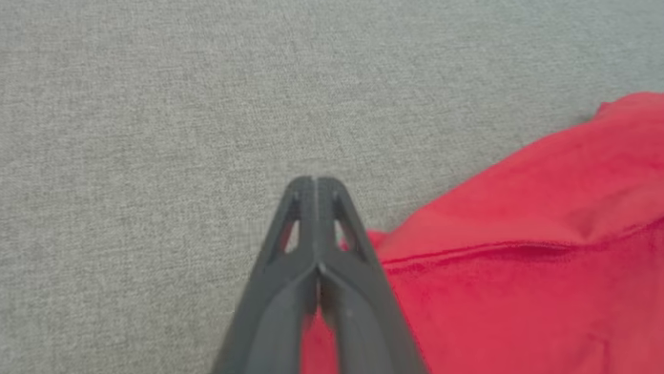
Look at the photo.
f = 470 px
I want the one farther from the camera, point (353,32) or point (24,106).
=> Point (353,32).
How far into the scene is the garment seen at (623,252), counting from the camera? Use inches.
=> 6.4 in.
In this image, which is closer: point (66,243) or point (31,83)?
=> Point (66,243).
